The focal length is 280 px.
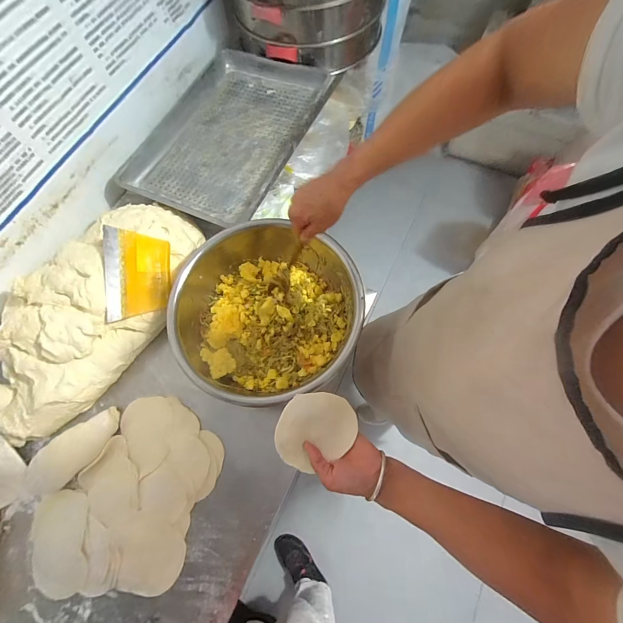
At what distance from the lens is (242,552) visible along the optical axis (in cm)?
53.3

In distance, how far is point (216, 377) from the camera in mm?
559

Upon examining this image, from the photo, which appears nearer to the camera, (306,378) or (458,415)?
(458,415)

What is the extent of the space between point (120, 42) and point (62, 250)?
0.542m

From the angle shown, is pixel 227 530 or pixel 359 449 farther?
pixel 227 530

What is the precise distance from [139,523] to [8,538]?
12.04 inches

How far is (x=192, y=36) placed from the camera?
0.855 m

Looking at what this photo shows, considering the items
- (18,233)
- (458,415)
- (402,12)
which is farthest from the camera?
(402,12)

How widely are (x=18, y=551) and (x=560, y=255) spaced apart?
1001 millimetres

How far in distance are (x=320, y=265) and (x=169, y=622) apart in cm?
74.0

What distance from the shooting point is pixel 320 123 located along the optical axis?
3.877ft

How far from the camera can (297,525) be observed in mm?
1221

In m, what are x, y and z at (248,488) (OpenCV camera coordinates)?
(-0.132, 0.371, 0.590)

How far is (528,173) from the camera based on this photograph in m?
1.394

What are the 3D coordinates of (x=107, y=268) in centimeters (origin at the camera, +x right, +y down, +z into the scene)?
(-43.1, -9.0, 59.5)

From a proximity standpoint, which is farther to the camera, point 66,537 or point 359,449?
point 66,537

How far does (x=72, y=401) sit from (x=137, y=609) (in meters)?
0.409

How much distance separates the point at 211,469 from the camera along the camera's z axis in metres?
0.575

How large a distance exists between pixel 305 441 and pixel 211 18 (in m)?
1.259

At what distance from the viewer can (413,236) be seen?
1.860m

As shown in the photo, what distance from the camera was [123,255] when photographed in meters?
0.606

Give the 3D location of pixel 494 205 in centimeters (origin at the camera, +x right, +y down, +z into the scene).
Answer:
(118.2, -68.5, 182.3)

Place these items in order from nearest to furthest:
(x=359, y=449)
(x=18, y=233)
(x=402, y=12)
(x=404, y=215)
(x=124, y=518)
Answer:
(x=359, y=449), (x=124, y=518), (x=18, y=233), (x=402, y=12), (x=404, y=215)
